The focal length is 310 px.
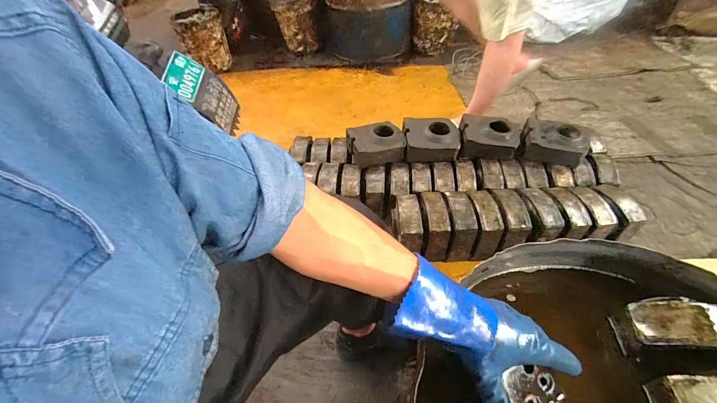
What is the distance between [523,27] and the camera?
103.3 centimetres

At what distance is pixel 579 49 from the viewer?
2150 mm

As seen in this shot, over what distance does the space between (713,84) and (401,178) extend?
7.218 feet

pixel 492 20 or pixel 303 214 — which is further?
pixel 492 20

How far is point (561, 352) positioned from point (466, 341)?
13.4cm

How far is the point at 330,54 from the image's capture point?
2297 millimetres

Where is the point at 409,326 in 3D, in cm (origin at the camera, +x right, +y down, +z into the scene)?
(5.6, 13.8, 34.3)

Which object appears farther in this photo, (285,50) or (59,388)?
(285,50)

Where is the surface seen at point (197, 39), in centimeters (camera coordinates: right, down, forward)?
(-109.7, -110.7, 212.6)

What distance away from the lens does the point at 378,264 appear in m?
0.346

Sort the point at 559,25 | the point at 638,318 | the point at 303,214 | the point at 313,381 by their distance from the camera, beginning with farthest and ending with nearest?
the point at 559,25 → the point at 313,381 → the point at 638,318 → the point at 303,214

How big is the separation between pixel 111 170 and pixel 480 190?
98.6cm

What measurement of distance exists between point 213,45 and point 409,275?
2408mm

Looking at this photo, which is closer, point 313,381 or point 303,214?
point 303,214

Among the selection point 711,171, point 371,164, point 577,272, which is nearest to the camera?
point 577,272

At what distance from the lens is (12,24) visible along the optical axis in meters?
0.164

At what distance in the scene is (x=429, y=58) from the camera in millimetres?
2309

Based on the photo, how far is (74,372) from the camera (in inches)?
6.71

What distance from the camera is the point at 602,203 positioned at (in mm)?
930

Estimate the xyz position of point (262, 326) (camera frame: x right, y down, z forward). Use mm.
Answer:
(-119, 155, 386)

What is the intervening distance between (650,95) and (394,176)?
1.694 m

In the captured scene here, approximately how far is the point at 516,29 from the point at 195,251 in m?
1.183

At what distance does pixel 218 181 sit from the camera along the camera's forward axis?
0.265 metres
